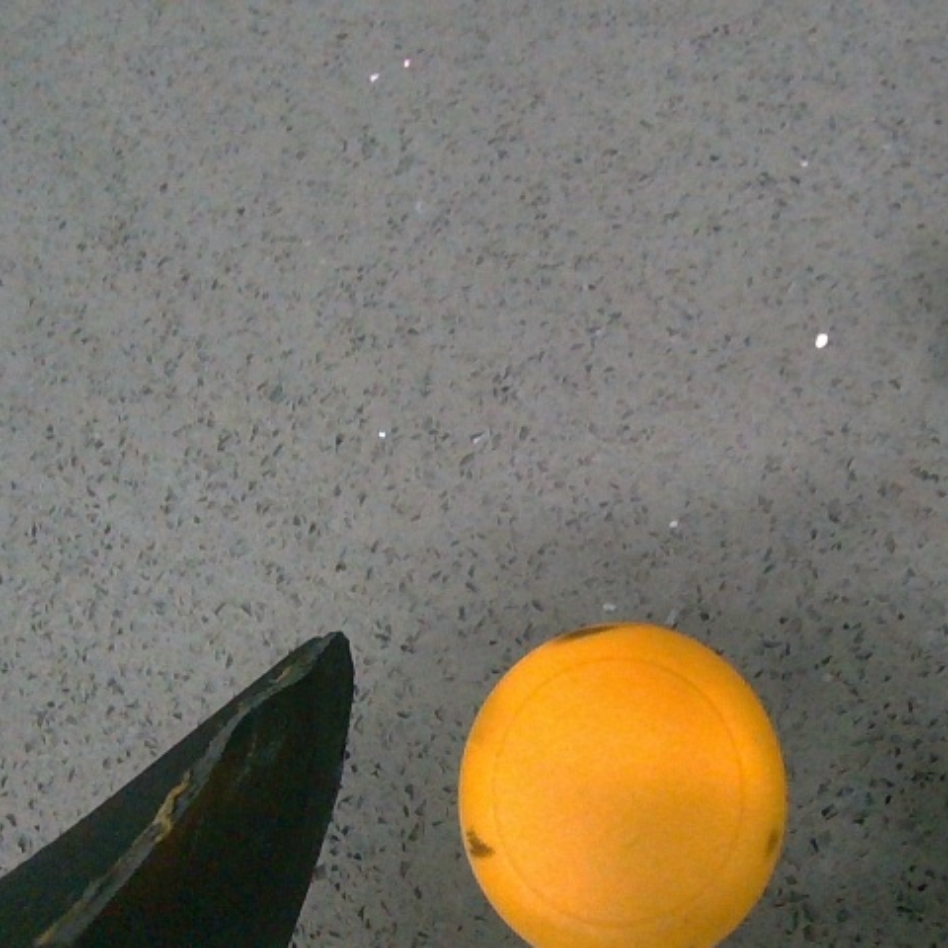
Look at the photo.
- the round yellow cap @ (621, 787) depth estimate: 9 cm.
